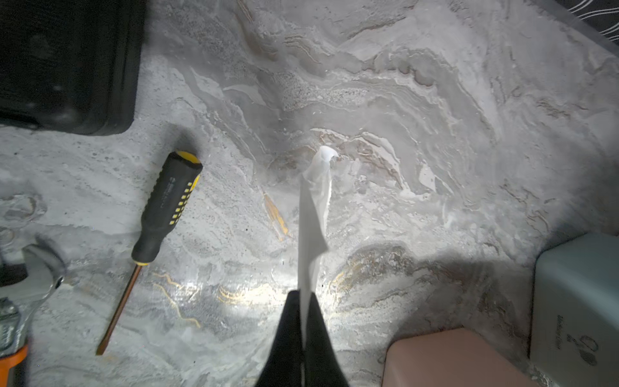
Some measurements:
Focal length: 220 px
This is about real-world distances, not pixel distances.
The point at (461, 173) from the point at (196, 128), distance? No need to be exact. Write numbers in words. Thirty-one centimetres.
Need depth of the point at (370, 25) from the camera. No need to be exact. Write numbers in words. Twenty-one centimetres.
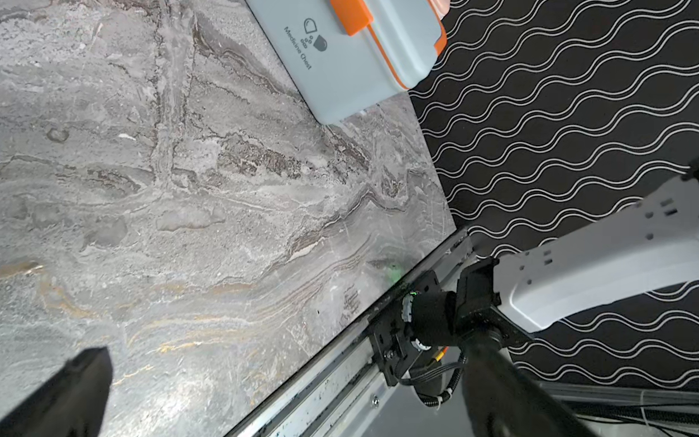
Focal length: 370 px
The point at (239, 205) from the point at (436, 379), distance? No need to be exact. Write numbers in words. Thirty-four centimetres.
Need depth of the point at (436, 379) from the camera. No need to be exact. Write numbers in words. Fifty-three centimetres.
